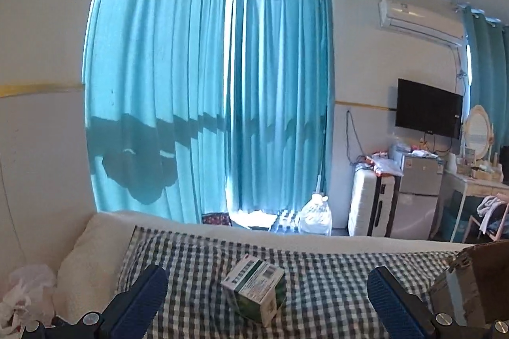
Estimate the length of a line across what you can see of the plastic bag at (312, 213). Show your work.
Real span ~ 22.9 cm
Edges: (300, 212), (331, 215)
Apparent span = sqrt((331 - 300)**2 + (215 - 212)**2) = 31 px
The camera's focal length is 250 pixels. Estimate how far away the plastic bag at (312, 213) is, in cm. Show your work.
Distance = focal length * real span / apparent span = 250 * 22.9 / 31 = 184.7 cm
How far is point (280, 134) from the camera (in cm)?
218.6
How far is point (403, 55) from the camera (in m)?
1.671
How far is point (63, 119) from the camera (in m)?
0.502
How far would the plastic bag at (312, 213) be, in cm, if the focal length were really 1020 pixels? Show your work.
Distance = focal length * real span / apparent span = 1020 * 22.9 / 31 = 753.5 cm
